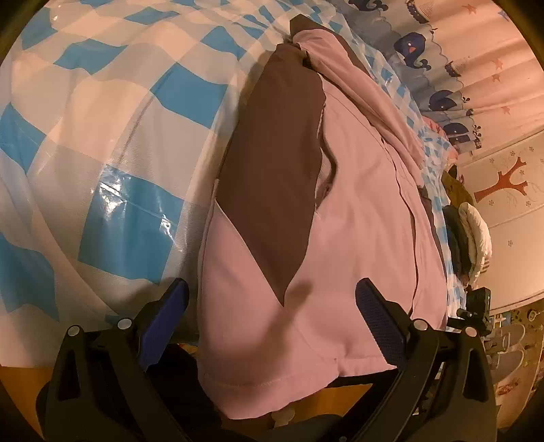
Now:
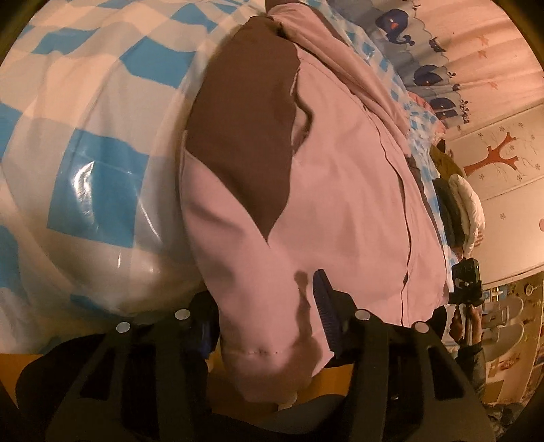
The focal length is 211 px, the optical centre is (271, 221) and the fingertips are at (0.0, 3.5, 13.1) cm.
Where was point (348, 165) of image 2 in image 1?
[365, 207]
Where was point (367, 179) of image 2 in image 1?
[383, 220]
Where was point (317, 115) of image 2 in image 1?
[340, 161]
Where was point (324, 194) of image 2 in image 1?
[339, 245]
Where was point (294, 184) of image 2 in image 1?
[312, 240]
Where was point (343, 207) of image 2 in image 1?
[355, 255]
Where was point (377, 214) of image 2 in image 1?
[389, 255]
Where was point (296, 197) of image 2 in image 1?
[313, 252]
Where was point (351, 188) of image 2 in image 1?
[365, 233]
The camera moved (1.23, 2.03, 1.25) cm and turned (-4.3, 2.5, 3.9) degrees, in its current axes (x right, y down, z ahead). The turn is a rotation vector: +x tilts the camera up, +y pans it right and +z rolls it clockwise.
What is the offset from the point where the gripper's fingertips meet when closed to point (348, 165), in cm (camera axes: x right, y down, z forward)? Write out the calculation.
Same point in image 1: (365, 207)
Lens distortion: too large to triangulate
Depth by eye ≈ 18.8 cm
Right of the camera ≈ 7.4 cm
Down from the camera ≈ -5.4 cm
Offset = (right, down, depth) − fingertips = (7.4, -5.4, 18.8) − (0.0, 3.5, 13.1) = (7.4, -8.9, 5.7) cm
Between the fingers? no
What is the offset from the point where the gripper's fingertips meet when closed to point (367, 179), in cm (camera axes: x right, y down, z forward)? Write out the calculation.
Same point in image 1: (383, 220)
Lens distortion: too large to triangulate
Depth by eye ≈ 20.5 cm
Right of the camera ≈ 10.2 cm
Down from the camera ≈ -4.5 cm
Offset = (right, down, depth) − fingertips = (10.2, -4.5, 20.5) − (0.0, 3.5, 13.1) = (10.2, -8.0, 7.4) cm
Between the fingers? no
